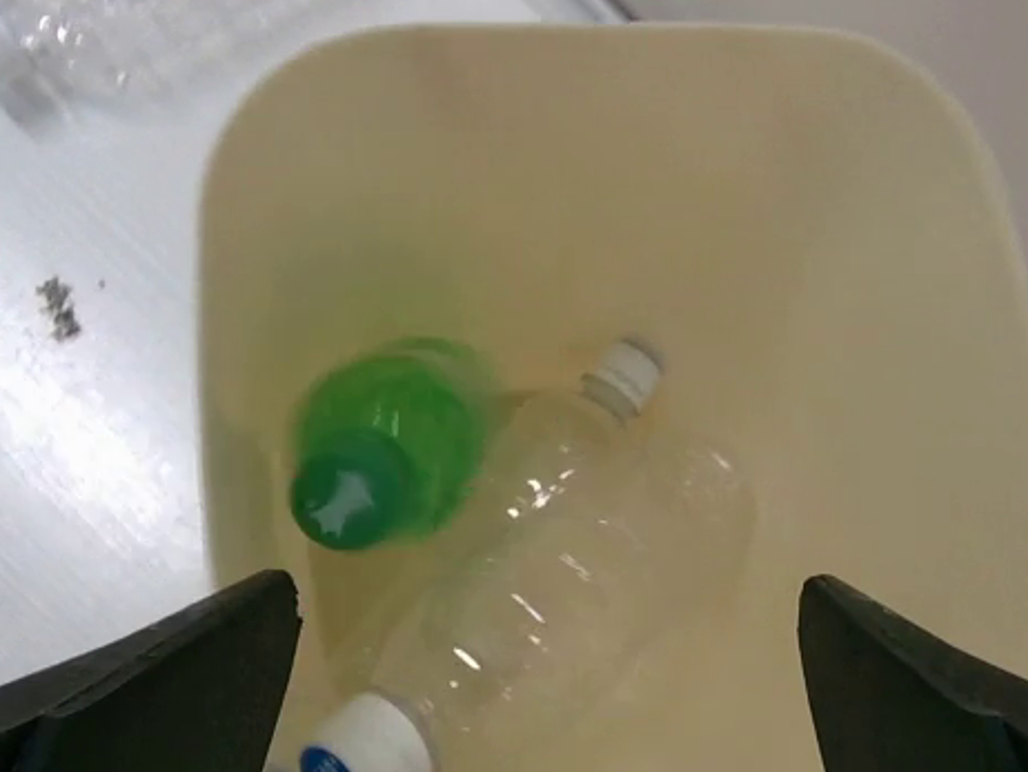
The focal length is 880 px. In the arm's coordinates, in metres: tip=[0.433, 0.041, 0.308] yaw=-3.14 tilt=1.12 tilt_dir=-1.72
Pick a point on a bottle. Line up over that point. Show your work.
Bottle: at (101, 25)
Going straight down, the gripper lands at: (390, 648)
Gap right in the picture ~ -0.162 m
Gap up in the picture ~ 0.305 m
Picture right, in the arm's axes = (cos(yaw), sin(yaw)) = (cos(-3.14), sin(-3.14)) = (-1.000, -0.002)
Picture up, in the arm's axes = (-sin(yaw), cos(yaw)) = (0.002, -1.000)
Move = gap right * picture right + gap up * picture up = -0.162 * (-1.000, -0.002) + 0.305 * (0.002, -1.000) = (0.163, -0.305) m
Goal = tip + move = (0.433, 0.041) + (0.163, -0.305) = (0.596, -0.264) m
Length of the move = sqrt(0.163**2 + (-0.305)**2) = 0.346 m
Lined up to begin with (within 0.02 m)? 0.346 >= 0.02, so no
